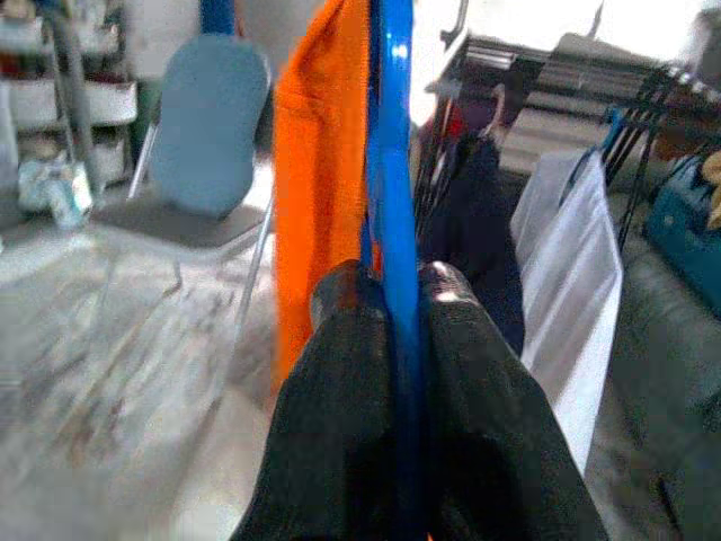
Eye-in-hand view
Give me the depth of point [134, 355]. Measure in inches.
roughly 48.2 in

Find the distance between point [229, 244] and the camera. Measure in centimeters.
roughly 104.9 cm

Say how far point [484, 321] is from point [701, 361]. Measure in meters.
roughly 1.094 m

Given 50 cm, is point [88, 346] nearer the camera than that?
no

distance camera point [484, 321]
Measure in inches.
roughly 2.8 in

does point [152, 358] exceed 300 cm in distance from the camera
no

